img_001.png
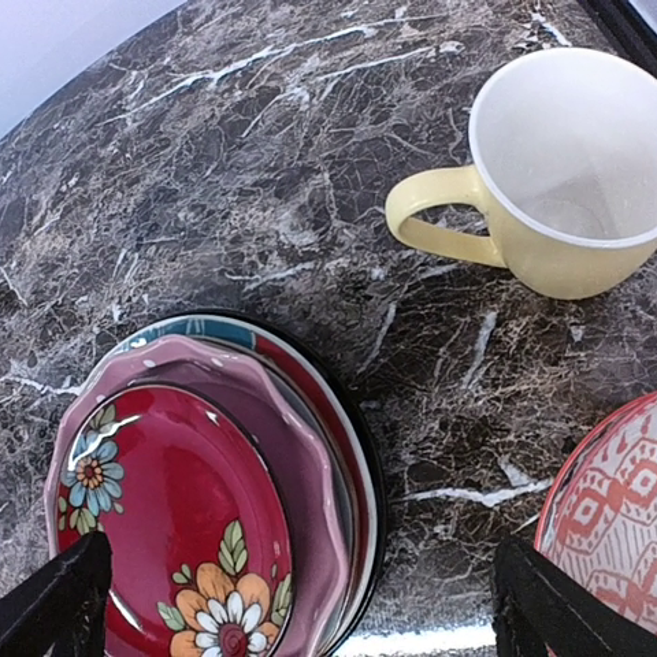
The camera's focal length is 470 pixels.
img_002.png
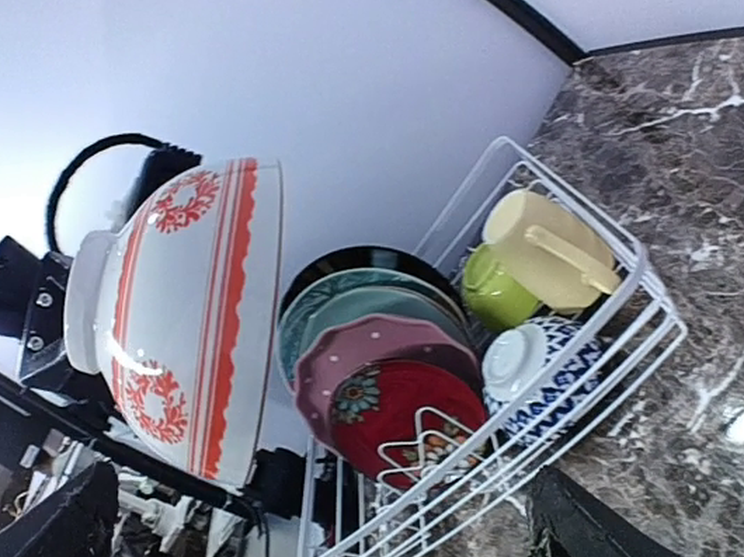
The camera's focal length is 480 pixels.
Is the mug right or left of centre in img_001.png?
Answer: Right
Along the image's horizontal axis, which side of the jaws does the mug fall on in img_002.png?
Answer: Right
